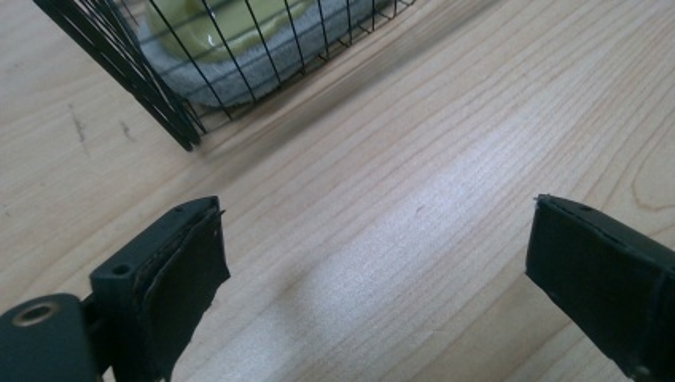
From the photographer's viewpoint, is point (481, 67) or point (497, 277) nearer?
point (497, 277)

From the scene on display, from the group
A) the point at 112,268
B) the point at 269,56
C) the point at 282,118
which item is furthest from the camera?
the point at 282,118

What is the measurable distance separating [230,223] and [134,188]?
52 millimetres

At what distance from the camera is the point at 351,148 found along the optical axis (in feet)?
0.493

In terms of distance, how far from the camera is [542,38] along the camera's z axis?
0.527 ft

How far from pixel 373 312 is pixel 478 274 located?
0.130 feet

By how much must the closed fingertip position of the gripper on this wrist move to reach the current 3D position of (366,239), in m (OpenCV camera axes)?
(0.002, 0.011, 0.019)

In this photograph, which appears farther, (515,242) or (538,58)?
(538,58)

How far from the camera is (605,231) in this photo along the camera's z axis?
69mm

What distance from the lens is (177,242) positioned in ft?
0.230

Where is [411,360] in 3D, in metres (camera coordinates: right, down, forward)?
(0.024, 0.056, 0.114)

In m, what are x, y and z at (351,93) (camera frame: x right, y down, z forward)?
(0.006, -0.046, 0.163)

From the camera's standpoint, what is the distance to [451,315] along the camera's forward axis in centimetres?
11.8

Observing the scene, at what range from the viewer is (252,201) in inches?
5.76

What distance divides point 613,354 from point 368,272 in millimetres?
73

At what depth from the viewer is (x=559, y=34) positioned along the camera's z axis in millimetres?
161

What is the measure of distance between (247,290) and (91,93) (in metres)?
0.146

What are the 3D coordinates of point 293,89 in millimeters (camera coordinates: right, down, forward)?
(-21, -49, 168)

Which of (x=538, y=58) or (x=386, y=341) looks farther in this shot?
(x=538, y=58)

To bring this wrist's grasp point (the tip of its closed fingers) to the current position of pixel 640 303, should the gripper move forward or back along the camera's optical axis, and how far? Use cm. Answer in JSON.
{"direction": "back", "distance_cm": 5.1}

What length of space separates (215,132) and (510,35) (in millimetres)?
148

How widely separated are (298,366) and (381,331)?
0.031 metres

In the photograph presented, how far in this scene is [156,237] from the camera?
6.9cm

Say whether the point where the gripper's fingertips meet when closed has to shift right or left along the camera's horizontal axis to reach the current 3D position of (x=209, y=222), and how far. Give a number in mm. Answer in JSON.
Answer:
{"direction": "left", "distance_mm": 40}

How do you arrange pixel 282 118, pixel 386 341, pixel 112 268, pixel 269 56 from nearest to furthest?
pixel 112 268
pixel 386 341
pixel 269 56
pixel 282 118

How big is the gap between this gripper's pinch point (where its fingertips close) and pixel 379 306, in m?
0.035

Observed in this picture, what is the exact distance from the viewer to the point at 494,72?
156 mm
